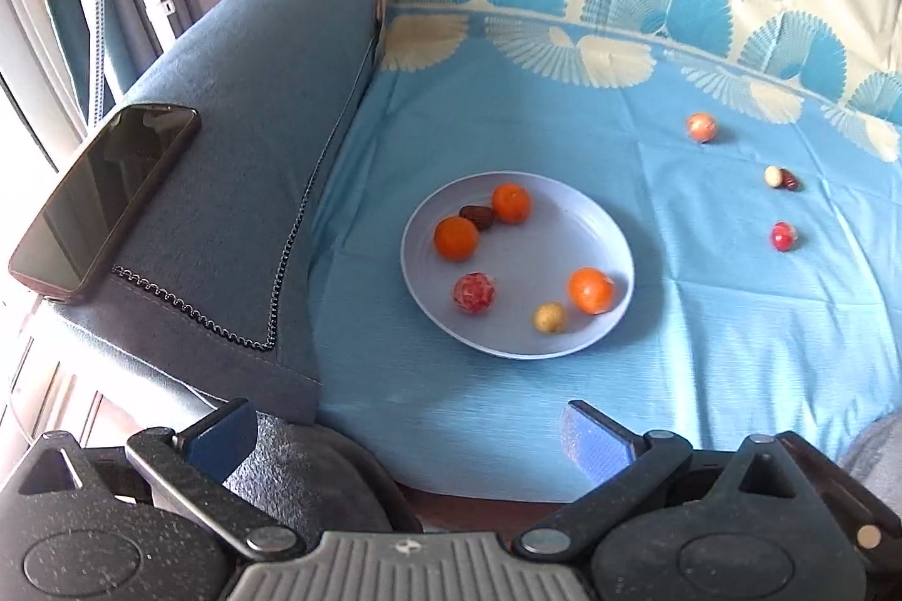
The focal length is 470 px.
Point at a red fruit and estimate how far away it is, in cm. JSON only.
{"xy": [475, 289], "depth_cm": 35.9}
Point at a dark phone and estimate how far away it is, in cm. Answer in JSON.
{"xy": [72, 238], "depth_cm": 22.4}
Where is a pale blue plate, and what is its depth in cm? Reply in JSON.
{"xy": [531, 258], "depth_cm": 40.1}
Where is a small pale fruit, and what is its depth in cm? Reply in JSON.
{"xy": [549, 317], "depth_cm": 34.6}
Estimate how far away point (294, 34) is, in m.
0.419
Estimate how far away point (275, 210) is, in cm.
35.3
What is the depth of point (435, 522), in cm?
30.0
